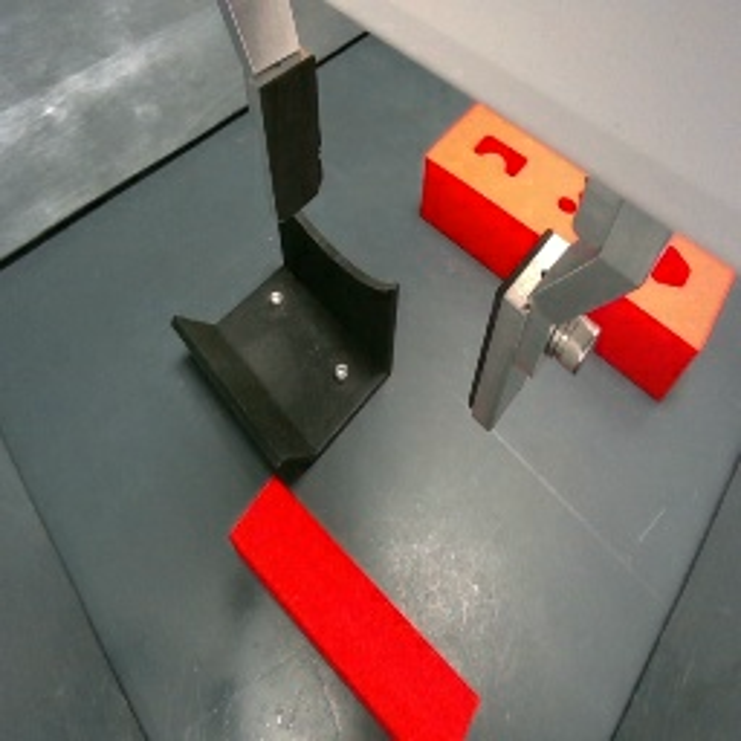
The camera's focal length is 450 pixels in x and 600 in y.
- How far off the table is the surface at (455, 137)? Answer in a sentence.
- Its height is 0.049m.
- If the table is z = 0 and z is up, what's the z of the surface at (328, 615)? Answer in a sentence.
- It's 0.022m up.
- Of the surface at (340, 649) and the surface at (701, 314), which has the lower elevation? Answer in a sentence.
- The surface at (340, 649) is lower.
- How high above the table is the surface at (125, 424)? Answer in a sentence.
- It's 0.000m up.
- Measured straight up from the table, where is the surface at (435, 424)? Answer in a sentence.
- Its height is 0.000m.
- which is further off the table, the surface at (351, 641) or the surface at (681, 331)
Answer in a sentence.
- It's the surface at (681, 331).
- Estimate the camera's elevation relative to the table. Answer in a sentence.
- The camera is at 0.283m.
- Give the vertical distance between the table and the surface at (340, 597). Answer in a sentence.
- It's 0.022m up.
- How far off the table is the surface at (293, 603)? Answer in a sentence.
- Its height is 0.022m.
